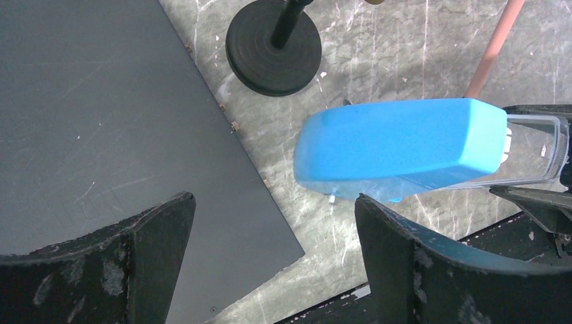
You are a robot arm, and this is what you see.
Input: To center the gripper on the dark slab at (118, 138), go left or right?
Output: left
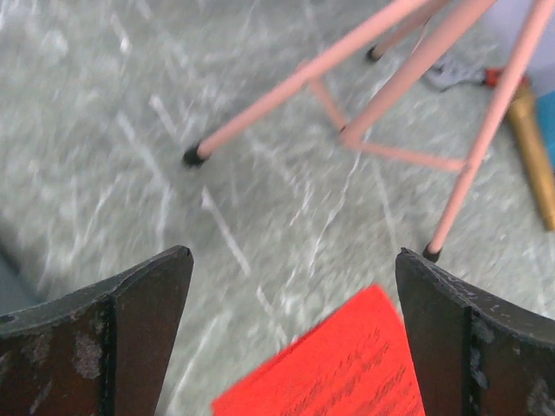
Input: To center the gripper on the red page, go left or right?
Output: right
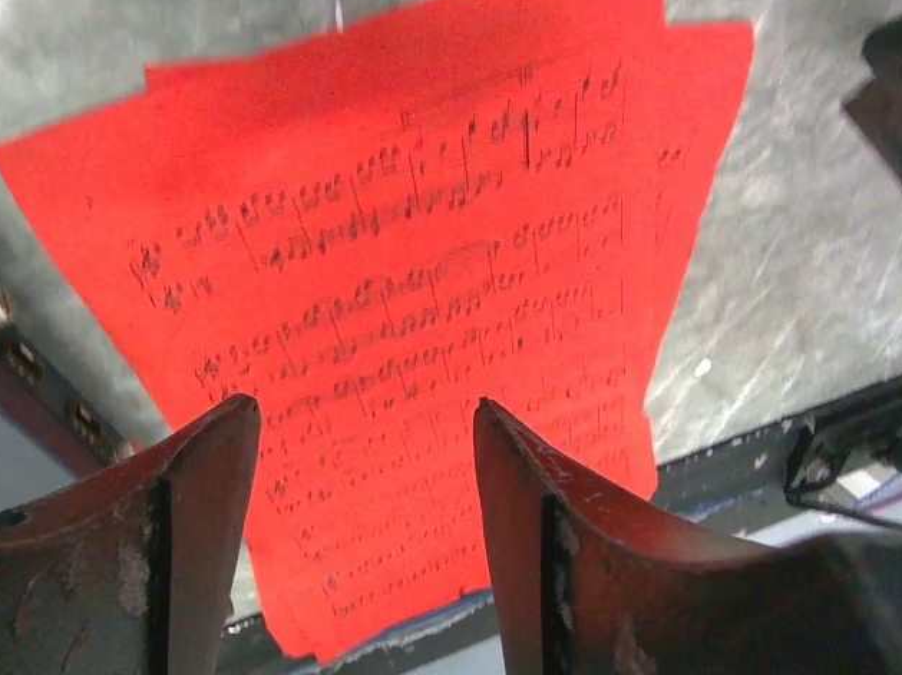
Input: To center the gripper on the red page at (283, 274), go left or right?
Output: left
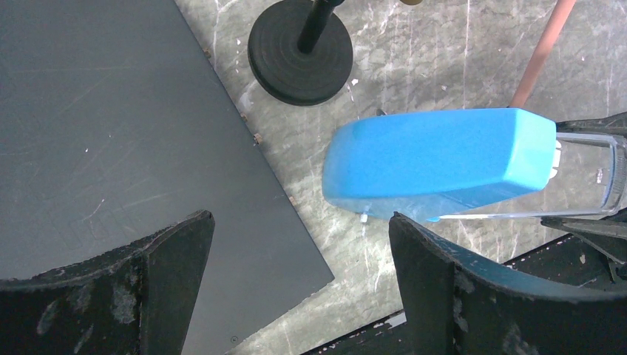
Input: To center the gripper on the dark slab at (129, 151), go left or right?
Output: left
